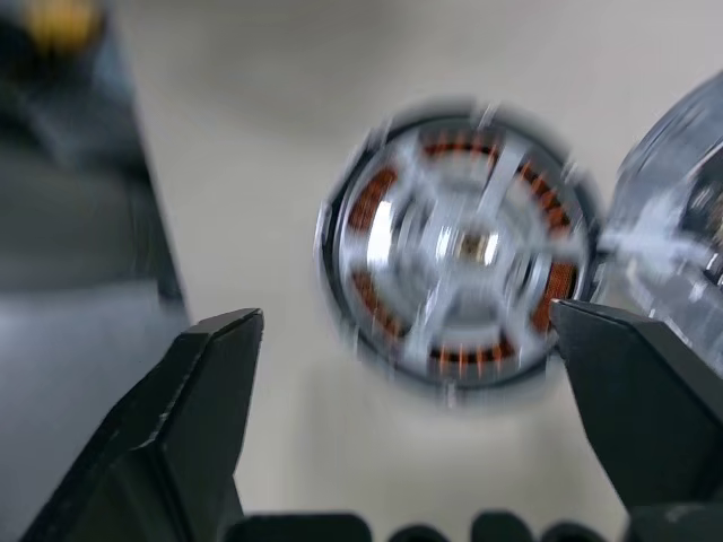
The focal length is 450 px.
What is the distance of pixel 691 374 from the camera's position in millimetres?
66

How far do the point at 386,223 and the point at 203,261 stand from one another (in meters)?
0.067

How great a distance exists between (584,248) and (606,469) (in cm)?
7.2

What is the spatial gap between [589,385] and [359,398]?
0.080 meters

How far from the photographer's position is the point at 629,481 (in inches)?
2.98

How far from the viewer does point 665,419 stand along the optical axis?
67 millimetres

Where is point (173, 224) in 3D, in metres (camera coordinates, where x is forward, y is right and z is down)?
(0.159, -0.067, -0.018)

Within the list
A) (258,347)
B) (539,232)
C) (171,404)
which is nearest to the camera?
(171,404)

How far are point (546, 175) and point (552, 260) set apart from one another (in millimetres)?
27

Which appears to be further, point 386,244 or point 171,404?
point 386,244

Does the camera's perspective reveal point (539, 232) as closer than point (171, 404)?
No

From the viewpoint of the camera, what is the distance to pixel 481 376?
135 millimetres

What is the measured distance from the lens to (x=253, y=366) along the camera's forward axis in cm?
9.8

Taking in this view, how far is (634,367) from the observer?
7.4 centimetres

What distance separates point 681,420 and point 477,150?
100mm

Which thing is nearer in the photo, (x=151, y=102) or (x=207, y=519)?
(x=207, y=519)

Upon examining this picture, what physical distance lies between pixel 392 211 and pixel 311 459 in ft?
0.286

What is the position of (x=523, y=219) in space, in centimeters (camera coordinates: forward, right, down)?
(13.9, 5.2, -1.7)

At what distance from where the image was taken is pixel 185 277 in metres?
0.156

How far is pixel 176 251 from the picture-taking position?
0.517ft

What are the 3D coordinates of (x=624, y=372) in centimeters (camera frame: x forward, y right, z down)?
(7.6, 4.6, 1.7)

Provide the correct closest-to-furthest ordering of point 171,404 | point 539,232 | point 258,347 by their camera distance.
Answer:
point 171,404
point 258,347
point 539,232

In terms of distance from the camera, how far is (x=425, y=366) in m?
0.138
